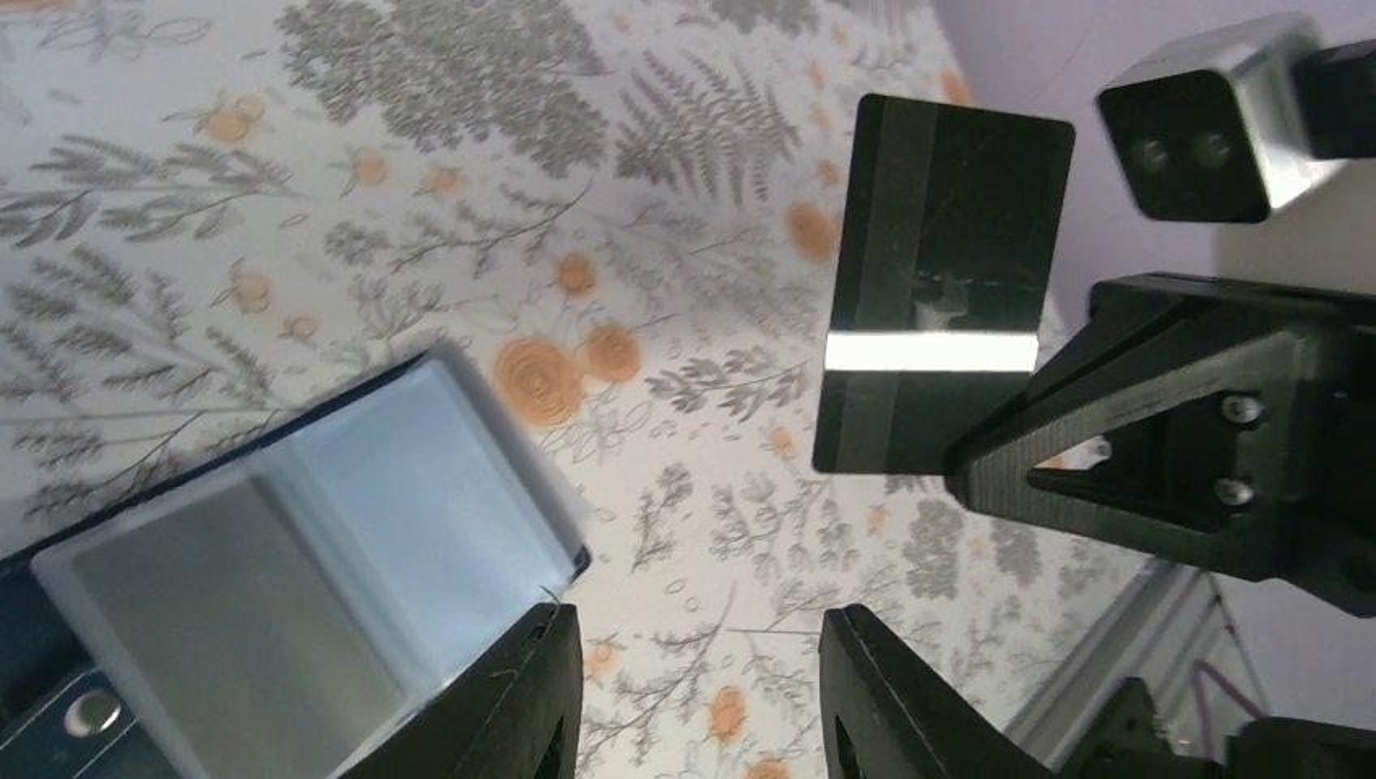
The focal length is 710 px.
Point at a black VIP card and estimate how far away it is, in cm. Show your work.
Position in the image: (958, 169)
Opposite edges: (916, 473), (967, 110)
Apparent span = sqrt((967 - 916)^2 + (473 - 110)^2) = 367 px
Physical span ≈ 8.4 cm
Depth = focal length * physical span / apparent span = 710 * 8.4 / 367 = 16.3 cm
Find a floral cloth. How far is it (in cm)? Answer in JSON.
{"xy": [326, 182], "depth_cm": 26.1}
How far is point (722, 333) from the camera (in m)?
0.362
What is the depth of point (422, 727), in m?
0.061
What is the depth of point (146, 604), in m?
0.177
